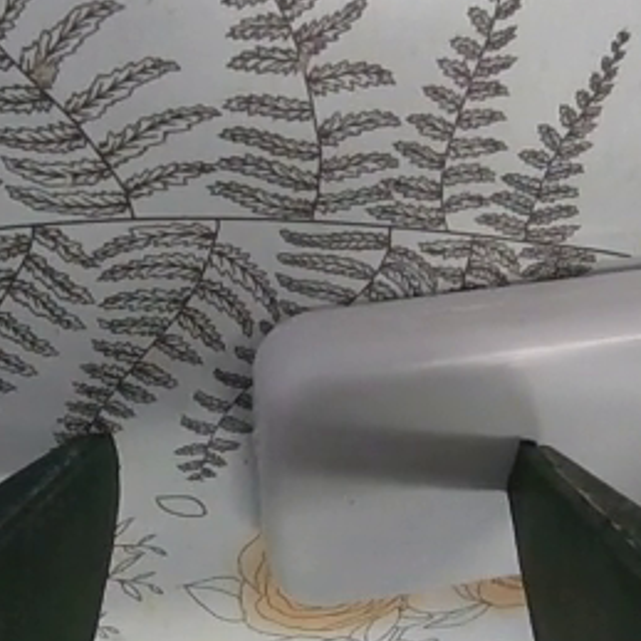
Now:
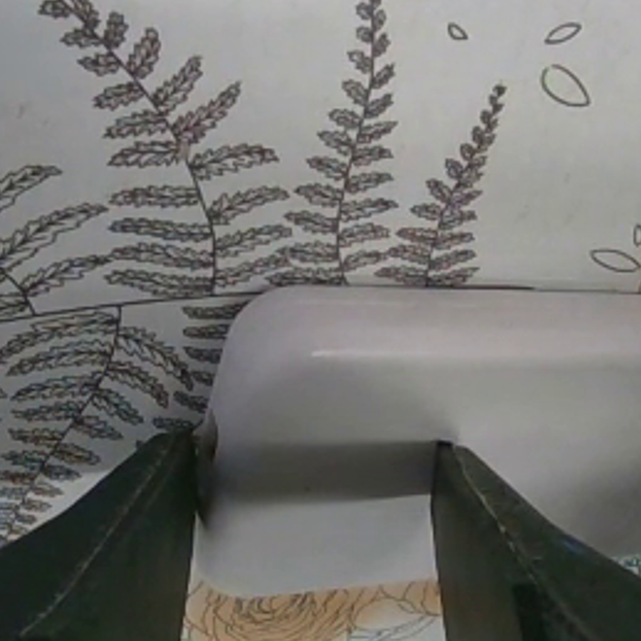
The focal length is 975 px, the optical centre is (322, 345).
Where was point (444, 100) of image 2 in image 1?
[566, 40]
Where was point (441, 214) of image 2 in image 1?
[549, 163]
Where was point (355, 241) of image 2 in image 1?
[459, 181]
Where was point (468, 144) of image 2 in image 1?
[585, 91]
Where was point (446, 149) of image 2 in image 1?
[562, 94]
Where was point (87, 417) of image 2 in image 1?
[171, 336]
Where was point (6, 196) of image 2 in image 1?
[123, 87]
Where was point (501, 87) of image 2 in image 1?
[625, 34]
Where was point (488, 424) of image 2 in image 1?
[577, 385]
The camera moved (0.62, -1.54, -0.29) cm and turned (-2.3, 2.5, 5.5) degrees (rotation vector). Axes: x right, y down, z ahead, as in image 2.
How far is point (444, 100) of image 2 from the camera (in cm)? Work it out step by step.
In image 1: (566, 40)
Lens distortion: small
Without the rotation = (566, 40) rotated by (2.3, -2.5, -5.5) degrees = (492, -21)
Parallax in y = -21 - 100 = -121 px
Pixels from centre = -21 - 345 = -366 px
Depth = (focal length · move down - pixels from centre · move ahead) / parallax = (975 · (-1.54) - (-366) · (-0.29)) / (-121) = (-1501.5 - 106.14) / (-121) = -1607.64 / (-121) = 13.3 cm
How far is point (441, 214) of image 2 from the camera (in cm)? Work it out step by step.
In image 1: (549, 163)
Lens distortion: small
Without the rotation = (549, 163) rotated by (2.3, -2.5, -5.5) degrees = (486, 105)
Parallax in y = 105 - 214 = -109 px
Pixels from centre = 105 - 345 = -240 px
Depth = (focal length · move down - pixels from centre · move ahead) / parallax = (975 · (-1.54) - (-240) · (-0.29)) / (-109) = (-1501.5 - 69.6) / (-109) = -1571.1 / (-109) = 14.4 cm
